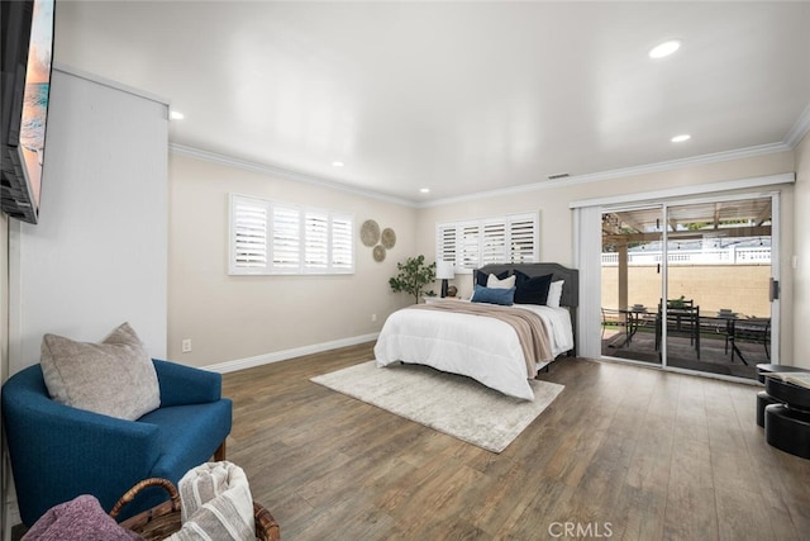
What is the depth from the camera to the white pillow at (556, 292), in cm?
458.2
